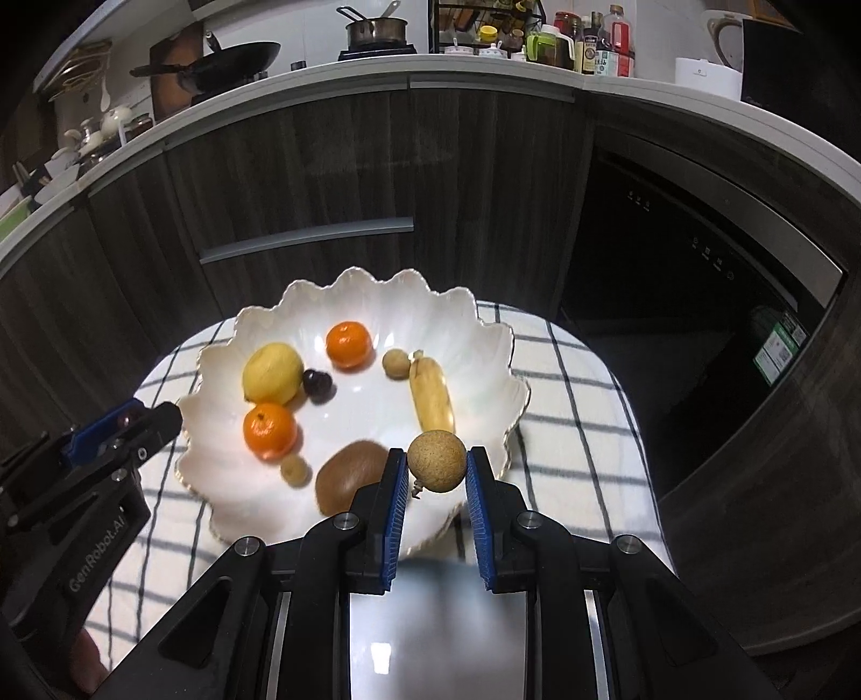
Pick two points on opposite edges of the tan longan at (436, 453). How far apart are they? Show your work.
True span ~ 2.3 cm
Edge pixels: (436, 429), (436, 492)
Apparent span = 492 - 429 = 63 px
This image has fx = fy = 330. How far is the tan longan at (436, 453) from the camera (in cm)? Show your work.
Depth = focal length * true span / apparent span = 330 * 2.3 / 63 = 12.0 cm
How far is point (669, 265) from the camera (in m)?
0.423
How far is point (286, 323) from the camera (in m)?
0.321
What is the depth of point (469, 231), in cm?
74.9
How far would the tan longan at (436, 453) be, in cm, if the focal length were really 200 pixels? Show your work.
Depth = focal length * true span / apparent span = 200 * 2.3 / 63 = 7.3 cm
